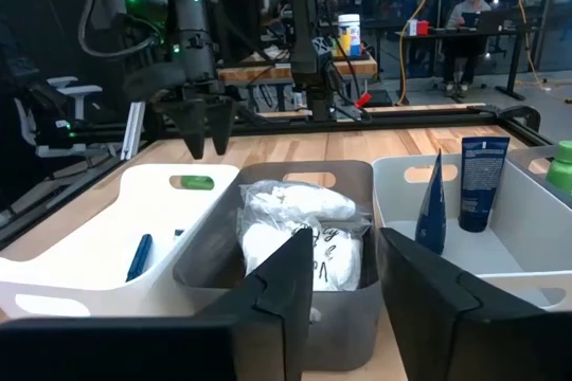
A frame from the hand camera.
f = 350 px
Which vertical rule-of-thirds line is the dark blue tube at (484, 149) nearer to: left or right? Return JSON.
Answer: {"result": "right"}
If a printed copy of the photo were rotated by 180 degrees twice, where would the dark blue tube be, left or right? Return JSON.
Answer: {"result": "right"}
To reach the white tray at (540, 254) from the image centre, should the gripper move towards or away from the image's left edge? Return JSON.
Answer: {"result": "away from"}
